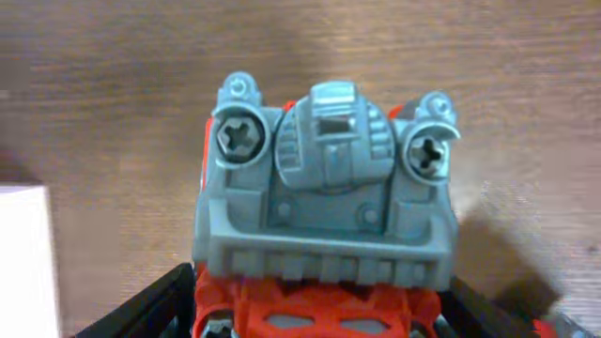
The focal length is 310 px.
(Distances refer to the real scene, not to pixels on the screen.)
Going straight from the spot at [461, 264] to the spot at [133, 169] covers 21 cm.
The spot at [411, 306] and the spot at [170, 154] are 16 cm apart.
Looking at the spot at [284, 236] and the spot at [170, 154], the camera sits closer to the spot at [284, 236].
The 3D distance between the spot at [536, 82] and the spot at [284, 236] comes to 18 cm.
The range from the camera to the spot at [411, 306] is 8 cm.
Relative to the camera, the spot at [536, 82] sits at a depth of 16 cm.
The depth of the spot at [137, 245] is 20 cm.
